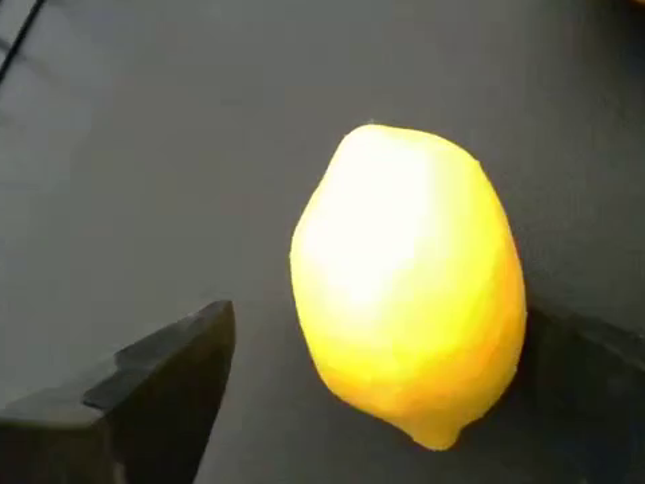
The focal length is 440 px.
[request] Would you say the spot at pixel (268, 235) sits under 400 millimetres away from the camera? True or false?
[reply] true
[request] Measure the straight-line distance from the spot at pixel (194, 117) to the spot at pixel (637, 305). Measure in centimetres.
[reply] 14.7 centimetres
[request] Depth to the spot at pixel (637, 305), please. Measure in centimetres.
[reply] 10.9 centimetres
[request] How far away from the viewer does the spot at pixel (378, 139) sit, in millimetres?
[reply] 97 millimetres
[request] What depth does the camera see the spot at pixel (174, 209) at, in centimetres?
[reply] 15.3 centimetres
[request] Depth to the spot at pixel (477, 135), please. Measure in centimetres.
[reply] 12.6 centimetres
